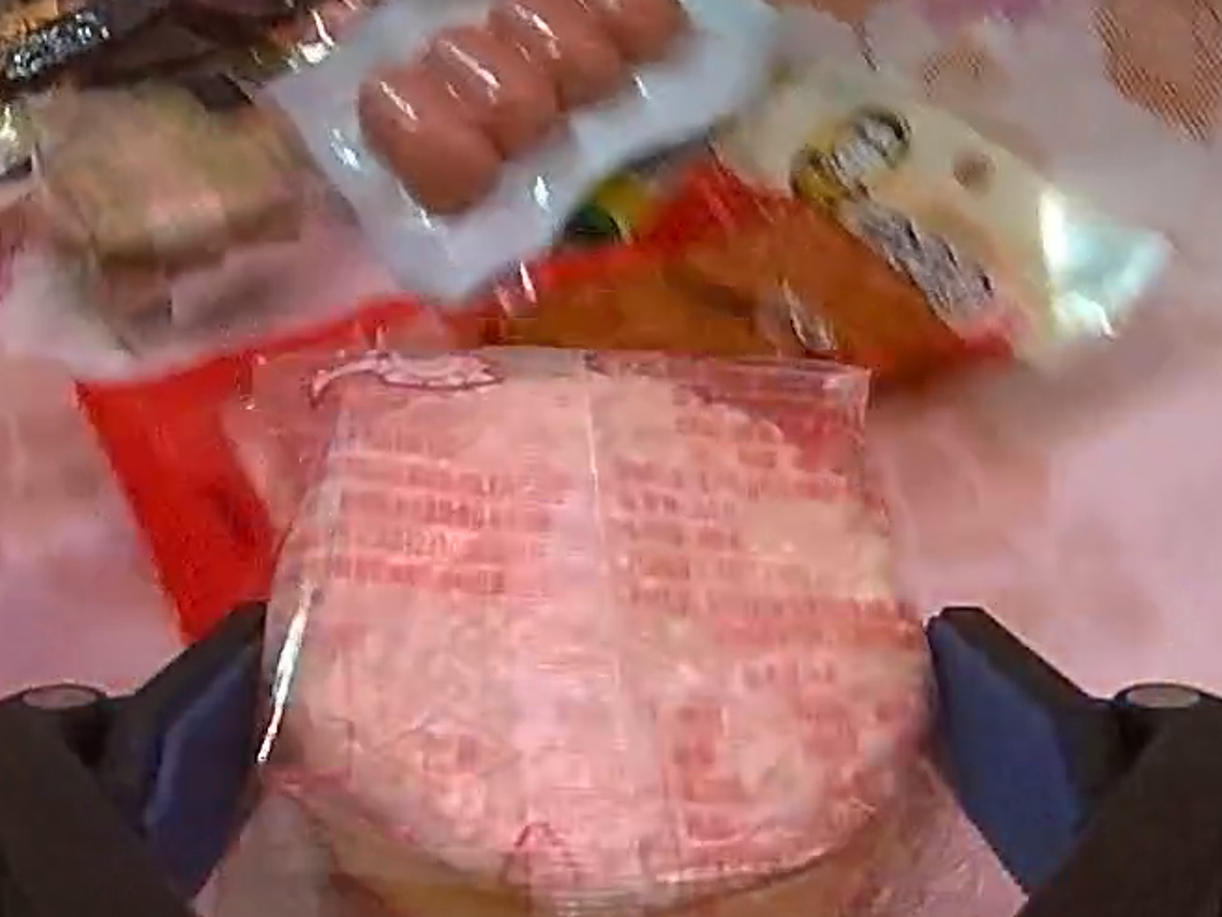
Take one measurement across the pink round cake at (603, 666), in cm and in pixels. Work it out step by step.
True size ≈ 5.7 cm
Edge pixels: (287, 657), (926, 676)
Size in pixels = √((926 - 287)² + (676 - 657)²) = 639 px
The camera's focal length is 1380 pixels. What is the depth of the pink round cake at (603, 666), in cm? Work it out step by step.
Depth = focal length · true size / size in pixels = 1380 · 5.7 / 639 = 12.3 cm
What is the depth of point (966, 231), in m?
0.239
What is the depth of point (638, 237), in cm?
23.7
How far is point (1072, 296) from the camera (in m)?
0.233
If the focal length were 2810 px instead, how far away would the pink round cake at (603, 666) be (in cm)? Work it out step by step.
Depth = focal length · true size / size in pixels = 2810 · 5.7 / 639 = 25.1 cm
